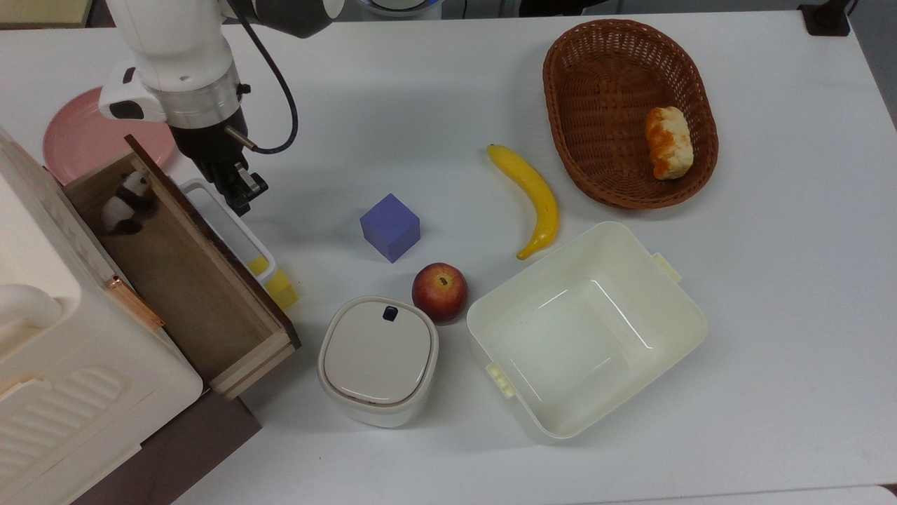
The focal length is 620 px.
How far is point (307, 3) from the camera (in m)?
0.556
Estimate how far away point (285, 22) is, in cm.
56.9
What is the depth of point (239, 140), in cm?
65.5
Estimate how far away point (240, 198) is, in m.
0.709
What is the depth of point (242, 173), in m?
0.682
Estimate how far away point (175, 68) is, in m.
0.547
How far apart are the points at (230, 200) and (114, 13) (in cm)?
26.9
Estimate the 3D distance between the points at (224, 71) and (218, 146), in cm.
8.5
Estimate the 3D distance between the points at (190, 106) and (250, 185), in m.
0.123
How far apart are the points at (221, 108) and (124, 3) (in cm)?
12.8
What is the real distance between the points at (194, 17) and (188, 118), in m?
0.106
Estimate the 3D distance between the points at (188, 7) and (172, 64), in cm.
5.7
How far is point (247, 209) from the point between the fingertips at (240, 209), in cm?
1.8
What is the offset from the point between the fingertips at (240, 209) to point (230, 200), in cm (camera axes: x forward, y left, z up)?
-3.9, -0.1, 0.8
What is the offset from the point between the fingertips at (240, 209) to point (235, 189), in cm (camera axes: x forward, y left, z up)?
-4.5, -0.9, 2.1
